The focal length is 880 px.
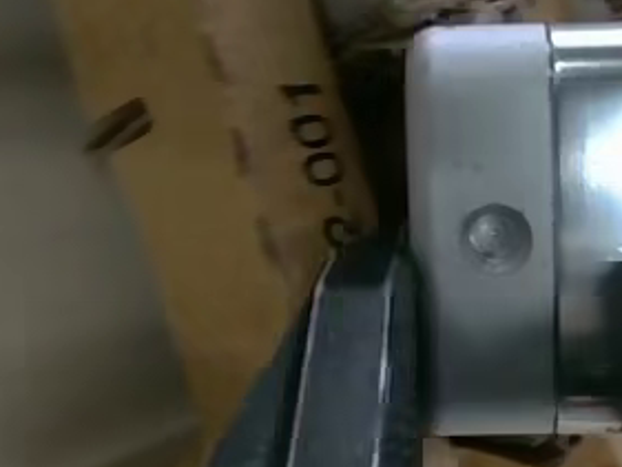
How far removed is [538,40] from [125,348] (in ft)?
0.218

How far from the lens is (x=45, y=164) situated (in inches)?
4.56

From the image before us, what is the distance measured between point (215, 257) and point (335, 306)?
28mm

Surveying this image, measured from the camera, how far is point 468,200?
0.276ft

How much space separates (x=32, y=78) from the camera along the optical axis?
117 millimetres

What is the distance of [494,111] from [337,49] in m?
0.026

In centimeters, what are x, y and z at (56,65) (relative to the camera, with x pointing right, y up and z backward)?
(-3.3, 2.2, -11.8)

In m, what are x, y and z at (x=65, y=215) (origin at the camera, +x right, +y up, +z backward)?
(-0.031, 0.002, -0.116)

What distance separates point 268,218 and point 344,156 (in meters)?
0.013

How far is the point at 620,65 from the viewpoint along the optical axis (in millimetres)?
82

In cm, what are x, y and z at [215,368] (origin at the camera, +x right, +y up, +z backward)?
(-1.1, -1.6, -10.6)

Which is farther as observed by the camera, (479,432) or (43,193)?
(43,193)

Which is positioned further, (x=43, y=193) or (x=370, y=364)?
(x=43, y=193)

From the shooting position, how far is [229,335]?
0.338 feet

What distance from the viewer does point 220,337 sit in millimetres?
104

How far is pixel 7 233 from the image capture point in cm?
11.2

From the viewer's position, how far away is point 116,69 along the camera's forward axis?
0.108 meters

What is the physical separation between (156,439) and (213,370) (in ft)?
0.059

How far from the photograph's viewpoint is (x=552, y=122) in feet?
0.272

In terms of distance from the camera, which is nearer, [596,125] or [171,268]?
[596,125]

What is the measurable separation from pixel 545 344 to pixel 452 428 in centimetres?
1.3
